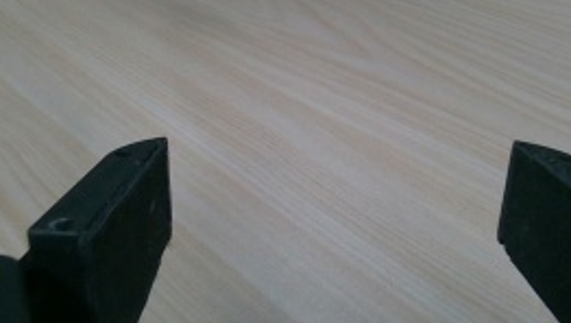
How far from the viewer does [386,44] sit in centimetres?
24.9

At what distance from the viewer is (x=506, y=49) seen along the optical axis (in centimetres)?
24.9

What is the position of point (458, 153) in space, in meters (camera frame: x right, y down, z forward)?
(0.074, -0.003, 0.200)

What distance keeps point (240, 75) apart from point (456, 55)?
113mm

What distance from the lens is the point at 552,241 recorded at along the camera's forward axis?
0.270 ft

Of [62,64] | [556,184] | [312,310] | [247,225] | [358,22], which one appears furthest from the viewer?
[358,22]

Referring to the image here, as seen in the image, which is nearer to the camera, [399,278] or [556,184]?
[556,184]

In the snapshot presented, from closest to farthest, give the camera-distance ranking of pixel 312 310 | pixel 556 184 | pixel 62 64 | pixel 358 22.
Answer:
pixel 556 184 → pixel 312 310 → pixel 62 64 → pixel 358 22

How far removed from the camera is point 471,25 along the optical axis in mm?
263

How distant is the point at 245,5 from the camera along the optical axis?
274 mm

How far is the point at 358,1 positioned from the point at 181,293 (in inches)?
7.84

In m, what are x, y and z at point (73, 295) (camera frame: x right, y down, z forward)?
(-0.030, 0.019, 0.068)

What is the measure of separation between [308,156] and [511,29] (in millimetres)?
151

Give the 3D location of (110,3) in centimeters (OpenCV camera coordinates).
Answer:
(-10.3, -9.3, 27.3)

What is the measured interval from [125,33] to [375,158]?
0.501 feet

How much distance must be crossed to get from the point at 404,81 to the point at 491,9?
93 mm

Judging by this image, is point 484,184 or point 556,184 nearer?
point 556,184

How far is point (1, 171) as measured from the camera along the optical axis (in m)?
0.192

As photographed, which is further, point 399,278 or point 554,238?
point 399,278

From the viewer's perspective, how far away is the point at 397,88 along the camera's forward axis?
227mm

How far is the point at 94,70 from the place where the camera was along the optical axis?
0.234 meters

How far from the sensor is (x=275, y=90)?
0.225 m

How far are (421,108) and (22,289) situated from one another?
18.8 cm
